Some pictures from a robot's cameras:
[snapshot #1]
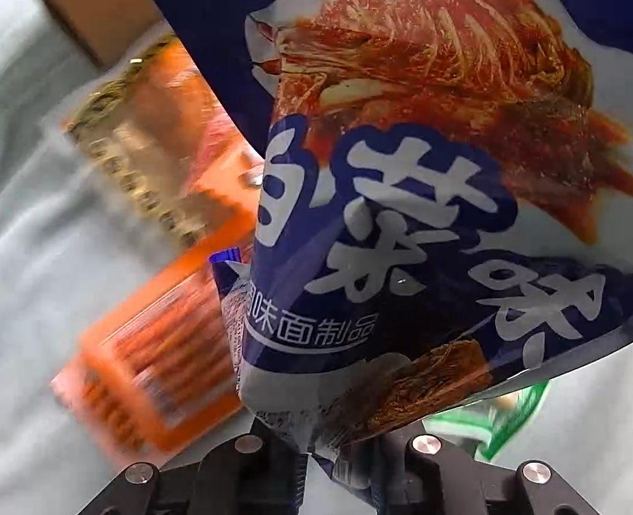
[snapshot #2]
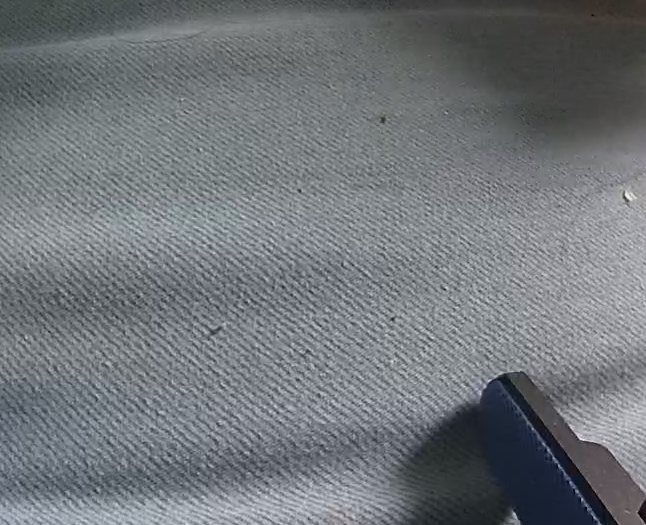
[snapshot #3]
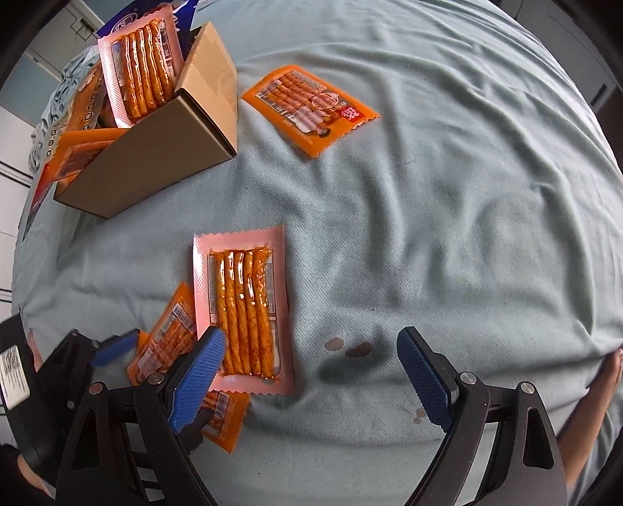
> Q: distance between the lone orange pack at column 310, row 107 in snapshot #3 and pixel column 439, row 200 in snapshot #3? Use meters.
0.109
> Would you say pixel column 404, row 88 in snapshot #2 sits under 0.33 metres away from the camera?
yes
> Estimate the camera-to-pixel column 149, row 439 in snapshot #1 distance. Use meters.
0.127
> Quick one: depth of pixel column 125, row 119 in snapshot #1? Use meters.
0.147
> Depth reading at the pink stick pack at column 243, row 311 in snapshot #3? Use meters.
0.138
